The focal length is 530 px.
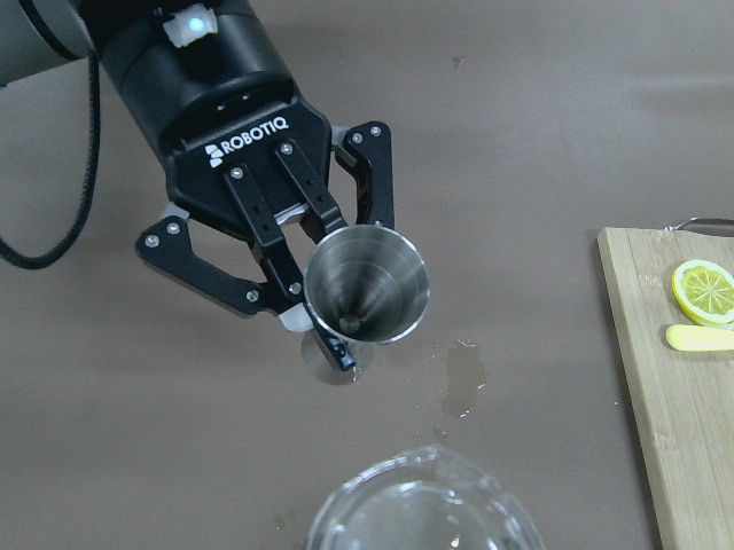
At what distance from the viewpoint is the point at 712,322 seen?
0.433 m

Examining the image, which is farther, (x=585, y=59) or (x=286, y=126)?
(x=585, y=59)

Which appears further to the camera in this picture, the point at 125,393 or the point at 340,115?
the point at 340,115

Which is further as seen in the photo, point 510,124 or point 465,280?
point 510,124

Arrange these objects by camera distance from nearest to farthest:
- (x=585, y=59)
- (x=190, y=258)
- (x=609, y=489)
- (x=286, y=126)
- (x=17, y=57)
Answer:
1. (x=190, y=258)
2. (x=286, y=126)
3. (x=17, y=57)
4. (x=609, y=489)
5. (x=585, y=59)

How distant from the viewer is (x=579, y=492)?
0.390 m

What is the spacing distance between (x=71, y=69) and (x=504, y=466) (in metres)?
0.542

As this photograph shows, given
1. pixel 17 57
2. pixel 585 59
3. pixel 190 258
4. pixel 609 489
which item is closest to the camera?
pixel 190 258

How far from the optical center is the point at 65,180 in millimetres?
469

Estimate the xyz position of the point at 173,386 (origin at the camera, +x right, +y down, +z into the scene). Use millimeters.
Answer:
(-146, 85, 398)

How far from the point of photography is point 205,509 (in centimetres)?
36.4

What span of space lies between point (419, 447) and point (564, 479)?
0.111 m

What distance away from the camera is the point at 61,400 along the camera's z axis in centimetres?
38.7

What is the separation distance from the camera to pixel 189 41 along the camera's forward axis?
226mm

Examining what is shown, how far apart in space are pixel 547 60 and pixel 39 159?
0.526m

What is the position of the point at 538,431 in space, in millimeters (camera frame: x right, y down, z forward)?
(130, 121, 407)

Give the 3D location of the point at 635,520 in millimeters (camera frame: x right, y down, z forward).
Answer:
(195, 180, 385)

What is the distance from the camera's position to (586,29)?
0.619 meters

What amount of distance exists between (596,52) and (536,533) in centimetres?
51.3

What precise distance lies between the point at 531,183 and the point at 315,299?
35.7 centimetres

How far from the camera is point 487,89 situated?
1.844ft

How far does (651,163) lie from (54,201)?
56.6 cm

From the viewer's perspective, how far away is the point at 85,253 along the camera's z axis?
439 millimetres
